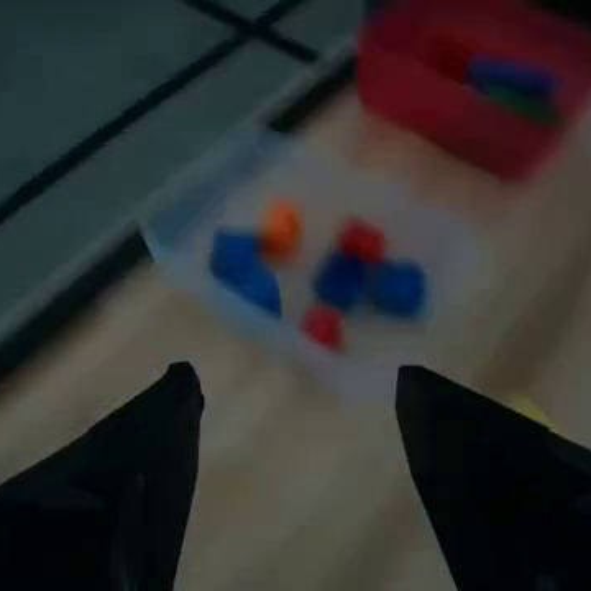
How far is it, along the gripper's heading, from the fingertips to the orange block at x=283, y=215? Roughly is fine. 29 cm.
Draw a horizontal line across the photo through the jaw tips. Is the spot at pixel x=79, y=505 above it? No.
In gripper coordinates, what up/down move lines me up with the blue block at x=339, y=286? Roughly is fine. 6 cm down.
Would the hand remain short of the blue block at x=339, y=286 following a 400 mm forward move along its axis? No.
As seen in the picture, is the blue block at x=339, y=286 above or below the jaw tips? Above.
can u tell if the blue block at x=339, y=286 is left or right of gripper Right.
